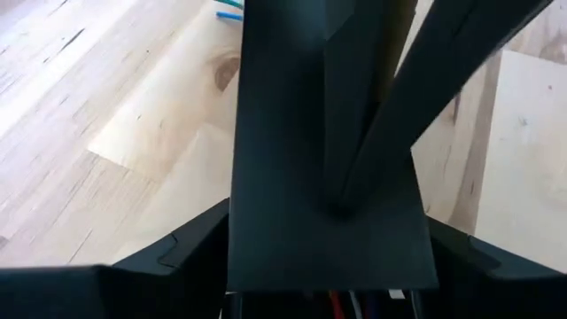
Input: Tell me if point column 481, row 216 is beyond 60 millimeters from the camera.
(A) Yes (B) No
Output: (A) Yes
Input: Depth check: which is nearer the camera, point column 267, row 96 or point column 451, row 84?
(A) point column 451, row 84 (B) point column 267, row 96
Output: (A) point column 451, row 84
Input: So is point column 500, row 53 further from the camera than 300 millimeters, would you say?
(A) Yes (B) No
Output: (B) No
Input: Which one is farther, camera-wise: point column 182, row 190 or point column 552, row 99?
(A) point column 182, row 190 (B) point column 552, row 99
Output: (B) point column 552, row 99
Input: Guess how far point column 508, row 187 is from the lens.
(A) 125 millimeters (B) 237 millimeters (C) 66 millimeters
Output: (A) 125 millimeters
